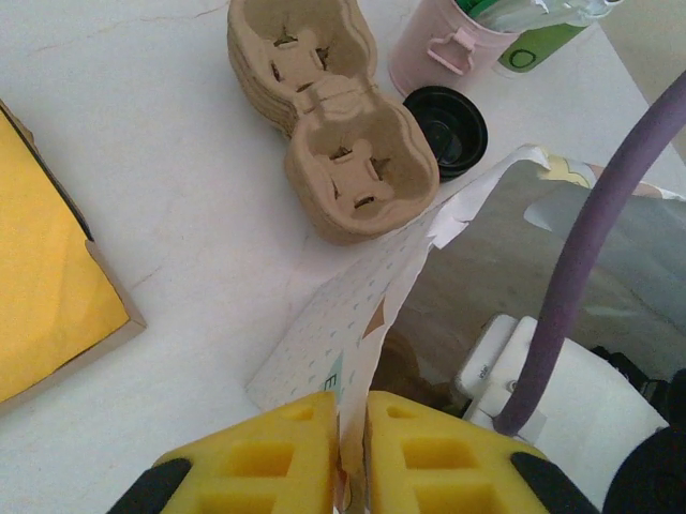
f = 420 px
The camera sees point (27,262) at a depth of 28.9 centimeters.
In this image, the depth of point (490,401) is roughly 15.3 centimeters.
Between point (575,156) and point (55,30), the one that lies farther from the camera is point (575,156).
From where the picture was taken, point (285,108) is about 31.8 centimeters away.
Of the two, point (521,76) and point (30,131), the farther is point (521,76).
The distance of point (575,156) from point (490,401) is about 44.1 centimeters.
